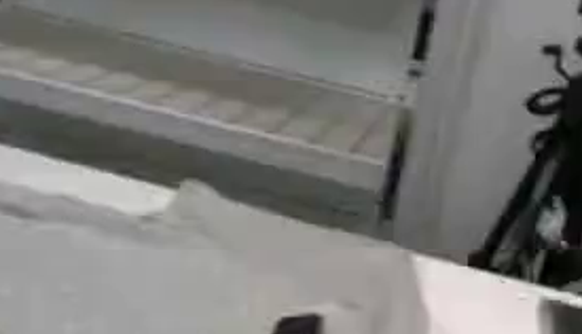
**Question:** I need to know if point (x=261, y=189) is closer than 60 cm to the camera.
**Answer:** no

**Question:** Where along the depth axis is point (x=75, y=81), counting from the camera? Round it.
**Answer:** about 108 cm

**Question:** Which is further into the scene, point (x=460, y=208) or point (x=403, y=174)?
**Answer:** point (x=460, y=208)

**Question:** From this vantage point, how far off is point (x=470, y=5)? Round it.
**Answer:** about 117 cm

